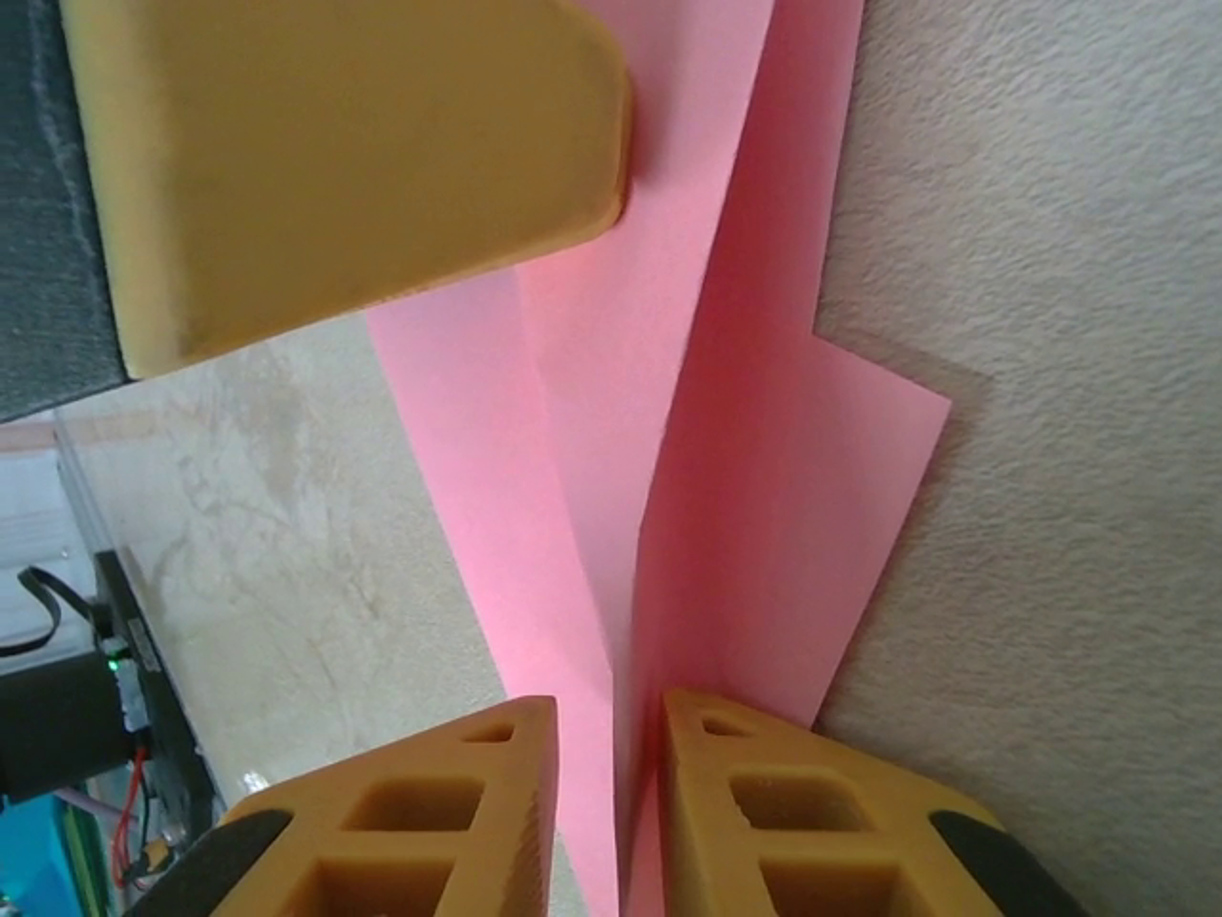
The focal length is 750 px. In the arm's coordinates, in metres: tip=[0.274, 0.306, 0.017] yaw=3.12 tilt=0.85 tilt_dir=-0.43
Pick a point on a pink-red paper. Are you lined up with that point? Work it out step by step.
Pink-red paper: pixel (673, 478)
Going straight down, the gripper lands at: (612, 725)
Offset right in the image: about 0.004 m
Offset up in the image: about 0.031 m
Image right, in the arm's axes = (cos(yaw), sin(yaw)) = (cos(3.12), sin(3.12)) = (-1.000, 0.022)
Image up, in the arm's axes = (-sin(yaw), cos(yaw)) = (-0.022, -1.000)
Move = offset right * image right + offset up * image up = 0.004 * (-1.000, 0.022) + 0.031 * (-0.022, -1.000) = (-0.005, -0.031) m
Target = tip + move = (0.274, 0.306) + (-0.005, -0.031) = (0.269, 0.275) m
Distance to move = sqrt((-0.005)^2 + (-0.031)^2) = 0.031 m
Lined up (within 0.02 m)? 0.031 >= 0.02, so no
